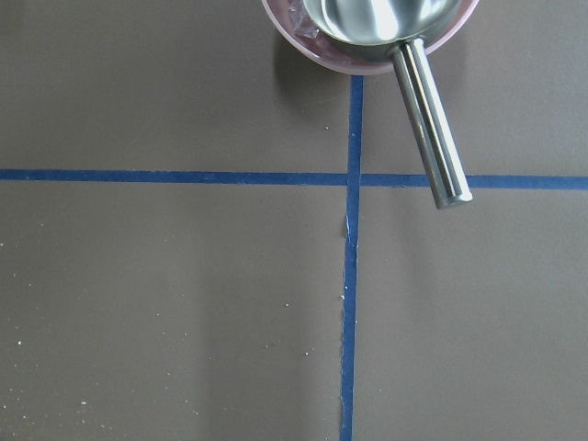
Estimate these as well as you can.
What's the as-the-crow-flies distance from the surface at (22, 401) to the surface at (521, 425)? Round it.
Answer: 17 in
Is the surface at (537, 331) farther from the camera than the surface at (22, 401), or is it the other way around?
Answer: the surface at (22, 401)
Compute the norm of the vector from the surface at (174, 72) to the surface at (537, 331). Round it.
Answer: 14 in
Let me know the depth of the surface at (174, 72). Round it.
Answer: 14 in
